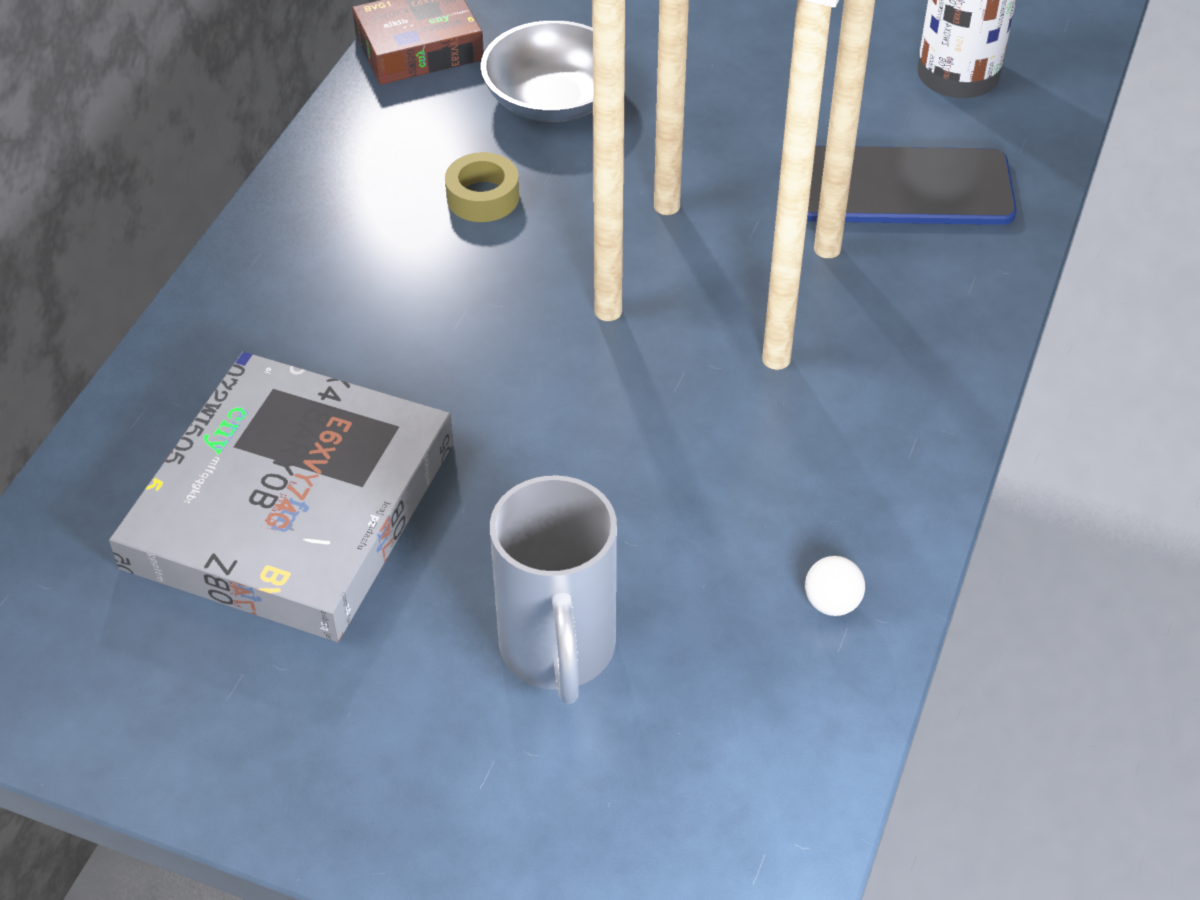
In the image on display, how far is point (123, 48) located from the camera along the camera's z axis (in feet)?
4.708

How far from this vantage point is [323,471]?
104.8 cm

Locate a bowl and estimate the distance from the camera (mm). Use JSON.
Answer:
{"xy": [542, 70], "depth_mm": 1329}

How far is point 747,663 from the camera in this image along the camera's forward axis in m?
0.996

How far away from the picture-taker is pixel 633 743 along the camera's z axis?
0.963 metres

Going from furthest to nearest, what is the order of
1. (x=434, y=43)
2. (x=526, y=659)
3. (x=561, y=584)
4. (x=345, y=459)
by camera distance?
(x=434, y=43), (x=345, y=459), (x=526, y=659), (x=561, y=584)

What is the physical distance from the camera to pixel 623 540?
41.41 inches

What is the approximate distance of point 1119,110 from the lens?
2.531m

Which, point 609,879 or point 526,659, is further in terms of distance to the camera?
point 526,659

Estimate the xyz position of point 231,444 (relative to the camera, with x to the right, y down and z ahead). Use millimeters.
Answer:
(-218, -3, 1061)

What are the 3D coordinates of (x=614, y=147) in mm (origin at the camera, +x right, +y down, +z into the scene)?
(9, -178, 1058)

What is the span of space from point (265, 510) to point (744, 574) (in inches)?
10.92

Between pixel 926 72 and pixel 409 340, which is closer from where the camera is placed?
pixel 409 340

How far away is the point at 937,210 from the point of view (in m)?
1.223

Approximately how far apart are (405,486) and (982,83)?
1.814ft

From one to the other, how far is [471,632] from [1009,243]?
1.545 ft

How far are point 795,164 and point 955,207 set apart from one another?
0.252 m

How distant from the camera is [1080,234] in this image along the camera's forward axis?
236.6 cm
